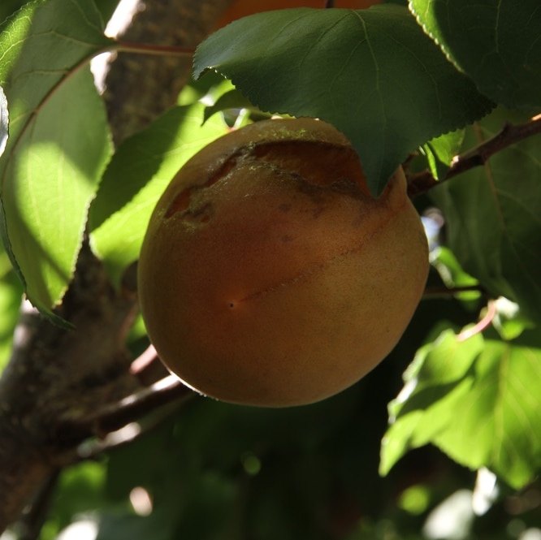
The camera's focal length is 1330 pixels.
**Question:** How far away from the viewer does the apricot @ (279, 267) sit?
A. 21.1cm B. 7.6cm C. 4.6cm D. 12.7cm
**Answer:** A. 21.1cm

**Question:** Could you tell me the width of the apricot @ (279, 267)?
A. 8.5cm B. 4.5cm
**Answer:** B. 4.5cm

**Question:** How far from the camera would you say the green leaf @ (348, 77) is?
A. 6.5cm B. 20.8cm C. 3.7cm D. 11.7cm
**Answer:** B. 20.8cm

